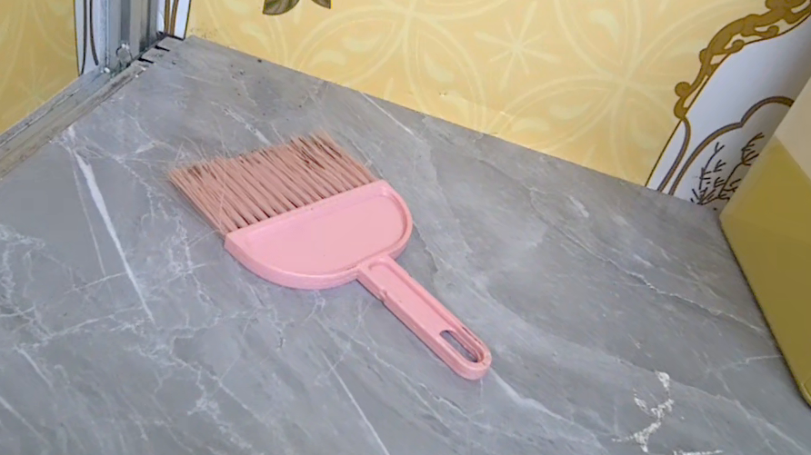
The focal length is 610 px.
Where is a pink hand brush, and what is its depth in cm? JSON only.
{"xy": [313, 224], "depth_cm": 35.8}
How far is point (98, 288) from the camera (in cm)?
29.1
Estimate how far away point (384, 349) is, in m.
0.301
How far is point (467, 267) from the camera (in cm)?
37.1
